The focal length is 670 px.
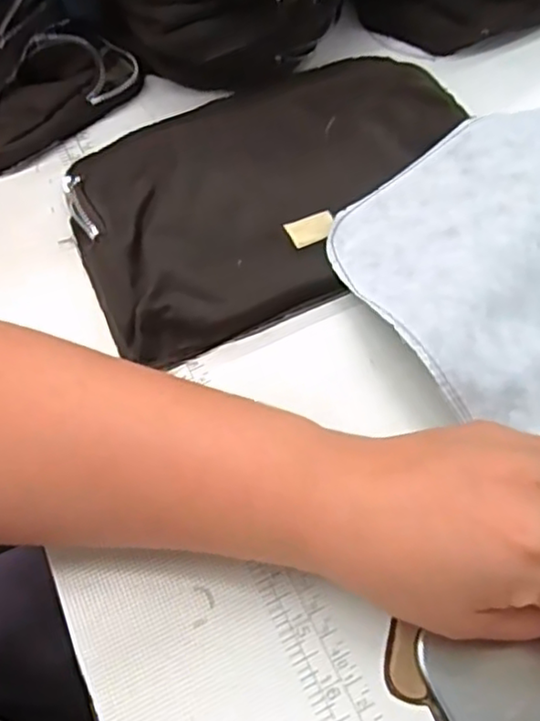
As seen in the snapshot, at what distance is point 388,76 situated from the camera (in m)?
0.423

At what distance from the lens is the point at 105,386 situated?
27.6cm

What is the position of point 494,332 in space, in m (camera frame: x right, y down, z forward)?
(0.104, -0.013, 0.309)

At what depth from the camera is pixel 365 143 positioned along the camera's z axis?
40.2 centimetres

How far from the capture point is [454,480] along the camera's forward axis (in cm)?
25.1

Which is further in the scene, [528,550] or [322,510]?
[322,510]

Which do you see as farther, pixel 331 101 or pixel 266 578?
pixel 331 101

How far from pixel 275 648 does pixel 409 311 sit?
0.159m

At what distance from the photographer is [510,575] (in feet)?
0.761

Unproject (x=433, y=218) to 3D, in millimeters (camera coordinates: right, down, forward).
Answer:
(87, -76, 355)

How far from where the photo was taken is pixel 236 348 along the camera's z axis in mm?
353

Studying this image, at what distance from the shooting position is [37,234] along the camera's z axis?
0.414 meters

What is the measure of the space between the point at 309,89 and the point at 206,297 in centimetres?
17.5

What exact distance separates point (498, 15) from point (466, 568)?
0.387 m

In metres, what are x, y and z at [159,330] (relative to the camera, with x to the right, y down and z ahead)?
(-0.057, -0.016, 0.345)

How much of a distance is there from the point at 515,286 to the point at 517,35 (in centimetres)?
24.4

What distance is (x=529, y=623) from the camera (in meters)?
0.253

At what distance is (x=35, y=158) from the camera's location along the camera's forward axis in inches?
16.85

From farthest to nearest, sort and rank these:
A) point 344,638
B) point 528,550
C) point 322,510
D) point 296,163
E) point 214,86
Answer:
point 214,86, point 296,163, point 344,638, point 322,510, point 528,550

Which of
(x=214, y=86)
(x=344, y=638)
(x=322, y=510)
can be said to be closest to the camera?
(x=322, y=510)

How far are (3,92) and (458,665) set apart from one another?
41.0 cm

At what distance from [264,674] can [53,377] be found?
148 mm

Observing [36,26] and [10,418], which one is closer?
[10,418]
